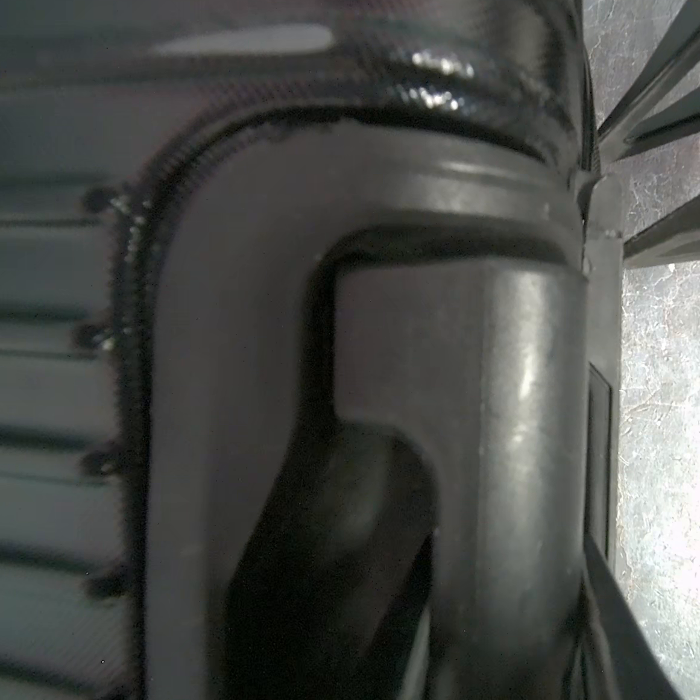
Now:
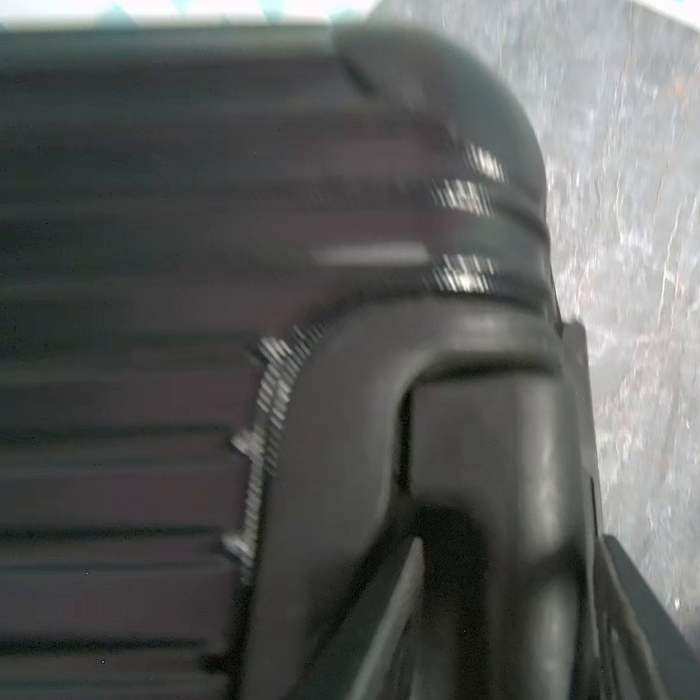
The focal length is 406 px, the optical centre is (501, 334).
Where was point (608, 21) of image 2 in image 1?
out of view
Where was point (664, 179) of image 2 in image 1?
out of view
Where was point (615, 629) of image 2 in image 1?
on the gripper
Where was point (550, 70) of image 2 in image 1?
out of view
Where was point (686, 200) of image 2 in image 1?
out of view
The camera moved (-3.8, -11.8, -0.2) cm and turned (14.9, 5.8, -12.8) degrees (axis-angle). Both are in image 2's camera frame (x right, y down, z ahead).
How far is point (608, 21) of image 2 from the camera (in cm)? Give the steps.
In image 1: out of view, so can't triangulate
Depth by eye ~ 38.7 cm
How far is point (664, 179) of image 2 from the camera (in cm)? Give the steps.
In image 1: out of view, so can't triangulate
Depth by eye ~ 34.3 cm
